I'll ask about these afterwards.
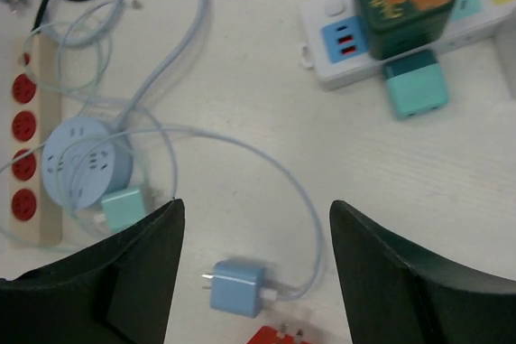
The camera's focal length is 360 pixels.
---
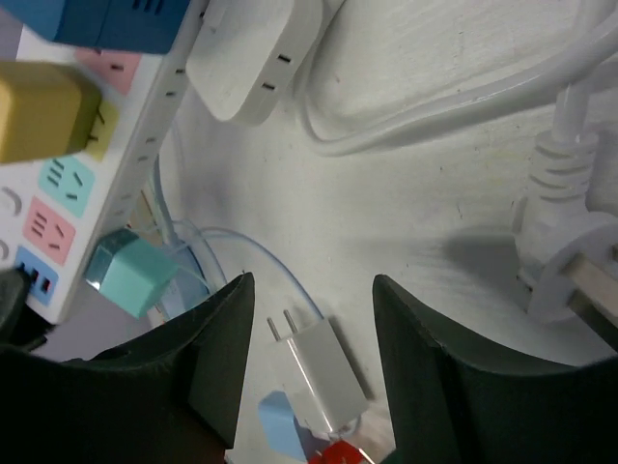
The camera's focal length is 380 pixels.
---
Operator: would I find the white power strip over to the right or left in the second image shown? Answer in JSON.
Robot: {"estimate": "left"}
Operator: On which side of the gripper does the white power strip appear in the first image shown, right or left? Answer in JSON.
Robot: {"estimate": "right"}
